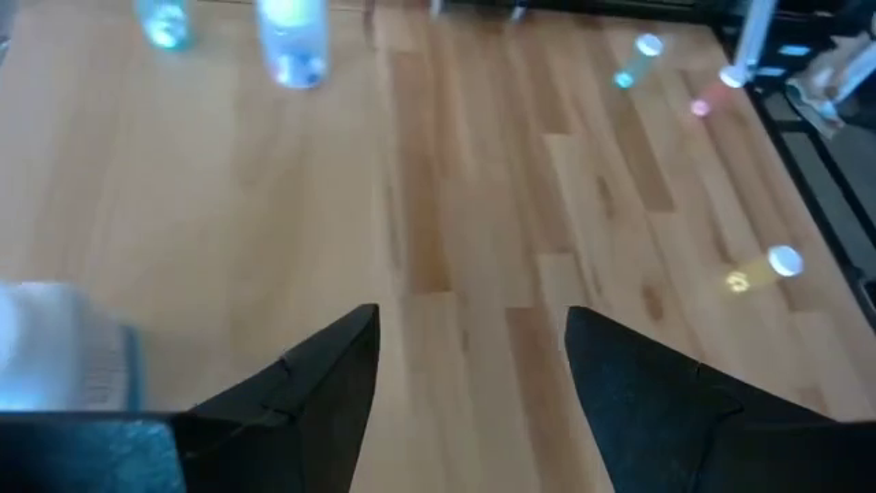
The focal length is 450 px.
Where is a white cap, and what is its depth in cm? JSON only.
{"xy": [786, 260], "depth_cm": 40.0}
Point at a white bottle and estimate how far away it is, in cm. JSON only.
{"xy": [69, 349], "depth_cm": 13.1}
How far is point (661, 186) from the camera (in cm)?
49.1
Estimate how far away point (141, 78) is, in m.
0.24
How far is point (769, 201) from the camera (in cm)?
51.5
